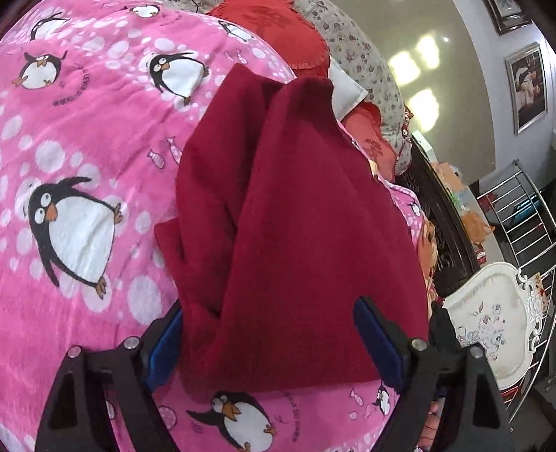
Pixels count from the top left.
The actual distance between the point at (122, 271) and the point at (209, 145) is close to 8.3 cm.
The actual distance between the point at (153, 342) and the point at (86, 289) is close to 3.8 cm.
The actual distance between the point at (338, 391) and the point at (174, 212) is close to 18.1 cm.
